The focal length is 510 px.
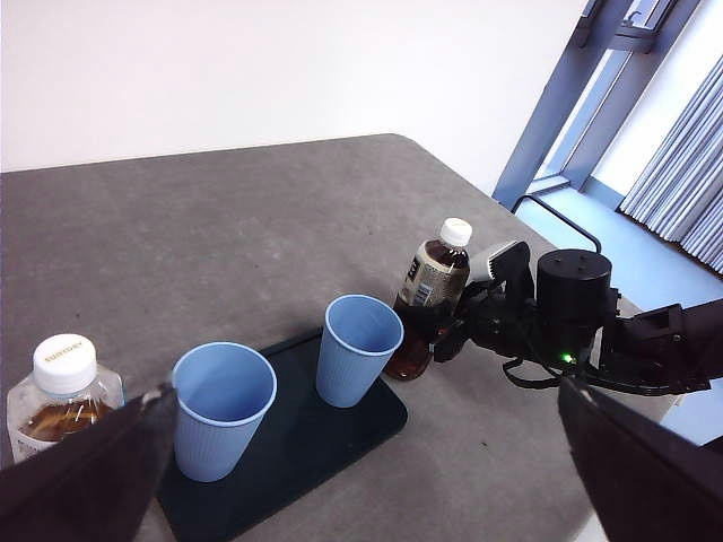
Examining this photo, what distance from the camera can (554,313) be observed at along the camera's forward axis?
1.536ft

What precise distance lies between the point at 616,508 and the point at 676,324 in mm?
405

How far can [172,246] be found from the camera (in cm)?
69.3

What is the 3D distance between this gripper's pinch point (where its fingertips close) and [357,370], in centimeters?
40.1

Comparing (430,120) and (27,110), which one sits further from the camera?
(430,120)

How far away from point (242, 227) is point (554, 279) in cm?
48.2

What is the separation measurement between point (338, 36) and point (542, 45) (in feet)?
2.603

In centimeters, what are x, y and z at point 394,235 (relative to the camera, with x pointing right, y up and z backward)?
(4.3, 6.3, -88.6)

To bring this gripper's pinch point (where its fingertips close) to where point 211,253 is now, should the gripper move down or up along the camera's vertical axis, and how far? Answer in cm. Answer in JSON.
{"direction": "up", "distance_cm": 5.5}

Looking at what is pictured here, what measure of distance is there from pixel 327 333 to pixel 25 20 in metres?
0.519

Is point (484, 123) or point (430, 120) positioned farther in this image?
point (484, 123)

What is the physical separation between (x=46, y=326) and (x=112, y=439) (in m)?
0.535

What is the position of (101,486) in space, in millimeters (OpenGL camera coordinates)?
(-48, -39, -93)

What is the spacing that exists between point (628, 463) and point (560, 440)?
60.8 centimetres

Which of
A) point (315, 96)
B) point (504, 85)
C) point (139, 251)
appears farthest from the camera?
point (504, 85)

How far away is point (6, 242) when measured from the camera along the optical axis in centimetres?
61.1

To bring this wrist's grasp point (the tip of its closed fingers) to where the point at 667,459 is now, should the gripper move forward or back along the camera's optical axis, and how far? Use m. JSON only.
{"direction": "back", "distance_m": 0.041}

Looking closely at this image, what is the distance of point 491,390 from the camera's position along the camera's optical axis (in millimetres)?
671

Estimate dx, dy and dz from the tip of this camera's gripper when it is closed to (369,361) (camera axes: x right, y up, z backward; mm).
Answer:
(-1, -59, -381)

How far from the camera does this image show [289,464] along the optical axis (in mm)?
503

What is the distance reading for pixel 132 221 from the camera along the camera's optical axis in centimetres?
70.5

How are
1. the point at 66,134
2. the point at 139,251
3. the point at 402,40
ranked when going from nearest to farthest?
the point at 139,251 < the point at 66,134 < the point at 402,40

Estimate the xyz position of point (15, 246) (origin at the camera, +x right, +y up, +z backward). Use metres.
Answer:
(-0.419, 0.029, -0.609)

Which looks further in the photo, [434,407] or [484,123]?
[484,123]

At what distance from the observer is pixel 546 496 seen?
57.1 centimetres

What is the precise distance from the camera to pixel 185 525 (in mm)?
432

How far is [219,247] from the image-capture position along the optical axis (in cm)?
72.2
